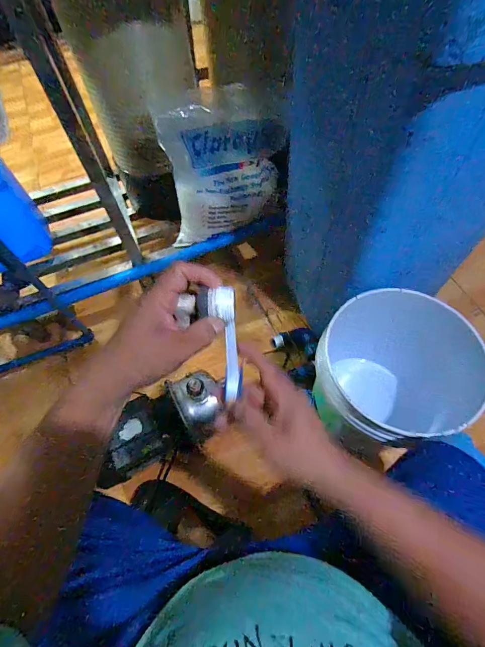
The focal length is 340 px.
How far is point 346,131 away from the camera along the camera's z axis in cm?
76.8

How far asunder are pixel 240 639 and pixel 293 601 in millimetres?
64

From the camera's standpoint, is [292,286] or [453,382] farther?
[292,286]

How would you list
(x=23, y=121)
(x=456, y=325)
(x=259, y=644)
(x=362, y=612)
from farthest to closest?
(x=23, y=121) > (x=456, y=325) > (x=362, y=612) > (x=259, y=644)

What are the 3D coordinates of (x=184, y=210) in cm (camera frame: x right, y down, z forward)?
(-15.1, -29.4, 88.4)

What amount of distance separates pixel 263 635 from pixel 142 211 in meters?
1.00

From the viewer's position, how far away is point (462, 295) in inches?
43.82

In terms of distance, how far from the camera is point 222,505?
0.79 meters

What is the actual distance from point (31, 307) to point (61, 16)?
652 millimetres

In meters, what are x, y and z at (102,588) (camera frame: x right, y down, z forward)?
(-0.168, 0.318, 0.409)

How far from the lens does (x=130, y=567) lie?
429mm

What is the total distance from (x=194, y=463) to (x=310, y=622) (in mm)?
564

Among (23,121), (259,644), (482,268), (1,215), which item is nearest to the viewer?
(259,644)

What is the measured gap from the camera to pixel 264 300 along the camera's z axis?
1.04 m

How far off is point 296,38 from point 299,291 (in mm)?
559

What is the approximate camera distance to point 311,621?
299 millimetres

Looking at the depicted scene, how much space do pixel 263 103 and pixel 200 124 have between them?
14.7 cm

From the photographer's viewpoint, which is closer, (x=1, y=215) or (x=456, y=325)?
(x=456, y=325)

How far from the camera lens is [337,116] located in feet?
2.49

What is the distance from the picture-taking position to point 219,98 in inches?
28.28

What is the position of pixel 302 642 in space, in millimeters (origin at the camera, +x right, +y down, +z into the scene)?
(49, 258, 276)

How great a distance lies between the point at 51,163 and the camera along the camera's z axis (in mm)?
1470

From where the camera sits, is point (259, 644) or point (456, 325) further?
point (456, 325)
